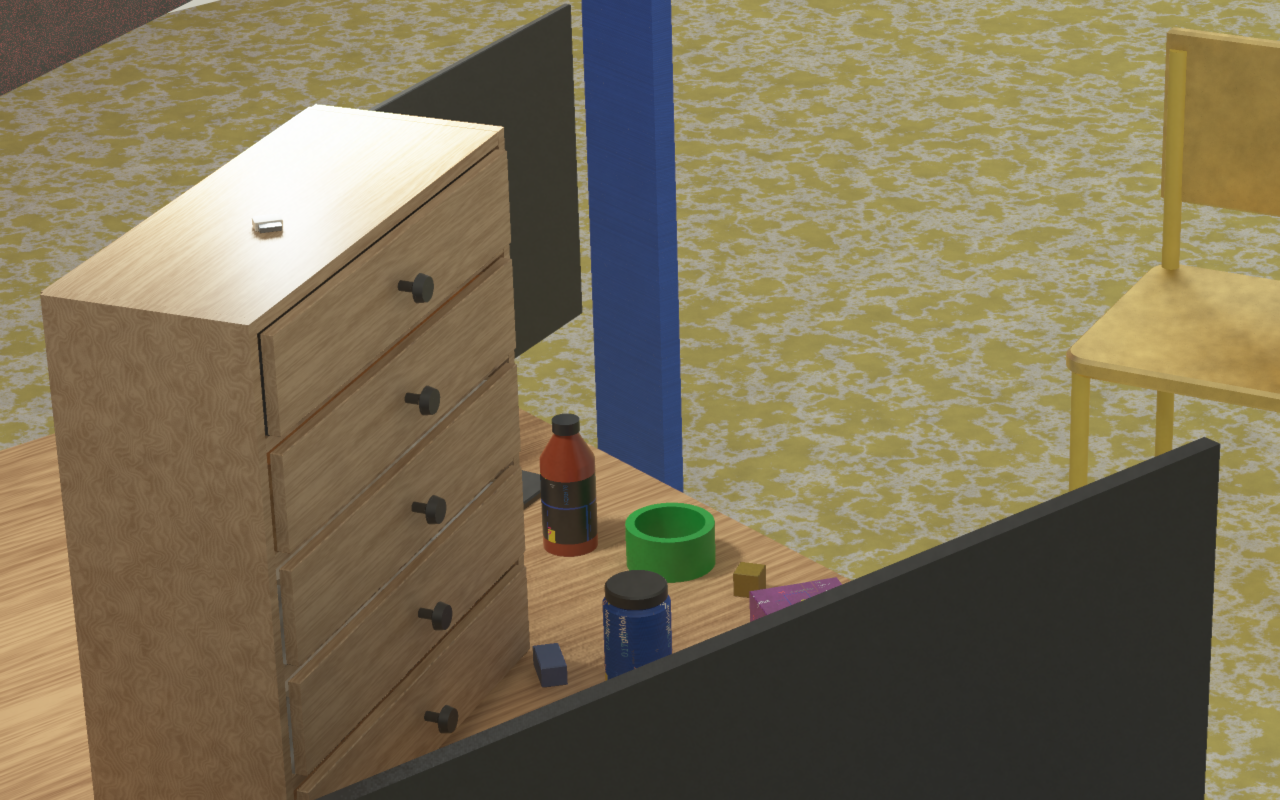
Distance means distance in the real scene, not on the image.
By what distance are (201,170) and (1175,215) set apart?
2586 millimetres

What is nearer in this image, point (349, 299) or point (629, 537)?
point (349, 299)

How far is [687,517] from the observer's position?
148.12 inches

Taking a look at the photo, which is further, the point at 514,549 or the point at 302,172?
the point at 514,549

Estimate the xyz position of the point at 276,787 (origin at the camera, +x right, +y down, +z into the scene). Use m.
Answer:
(-0.323, 0.344, 3.106)

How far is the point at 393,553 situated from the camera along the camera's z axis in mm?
3216

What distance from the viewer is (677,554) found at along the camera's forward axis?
369.1cm

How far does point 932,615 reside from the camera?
9.945 ft

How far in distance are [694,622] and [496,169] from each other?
57.9cm

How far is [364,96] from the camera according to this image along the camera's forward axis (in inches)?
305.57

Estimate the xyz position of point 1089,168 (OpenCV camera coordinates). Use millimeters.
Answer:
(929, -479, 7227)

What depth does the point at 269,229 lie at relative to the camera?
3.10 meters

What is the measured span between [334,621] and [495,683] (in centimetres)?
39.0

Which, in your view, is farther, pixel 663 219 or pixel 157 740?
pixel 663 219

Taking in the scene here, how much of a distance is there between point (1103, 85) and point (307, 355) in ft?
16.12

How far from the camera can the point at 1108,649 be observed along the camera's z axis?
3.20m

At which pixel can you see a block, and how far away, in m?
(748,579), 3.658 m

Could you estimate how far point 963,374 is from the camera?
6.30 m

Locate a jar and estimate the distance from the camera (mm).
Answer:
(635,621), 3418 mm
